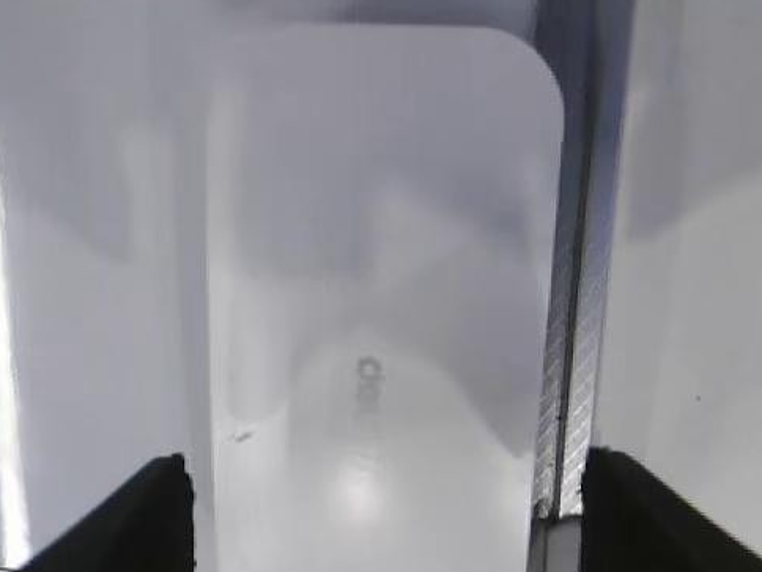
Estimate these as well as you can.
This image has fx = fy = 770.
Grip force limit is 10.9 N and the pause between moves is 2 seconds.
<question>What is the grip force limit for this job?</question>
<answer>10.9 N</answer>
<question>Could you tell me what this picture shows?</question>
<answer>It is a blurry close-up of a smooth, pale, slightly shiny panel with a rounded upper corner and a faint grey mark, seen from a gripper's camera.</answer>
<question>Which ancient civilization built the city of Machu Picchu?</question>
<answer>Machu Picchu was built by the Inca in the 15th century.</answer>
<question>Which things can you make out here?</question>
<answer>I can see a pale panel with rounded corners, smooth pale surfaces on either side, a textured strip, and dark gripper tips at the bottom corners.</answer>
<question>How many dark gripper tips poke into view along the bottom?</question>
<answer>There are two, one in each bottom corner.</answer>
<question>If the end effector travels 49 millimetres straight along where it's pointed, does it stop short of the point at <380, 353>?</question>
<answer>No</answer>
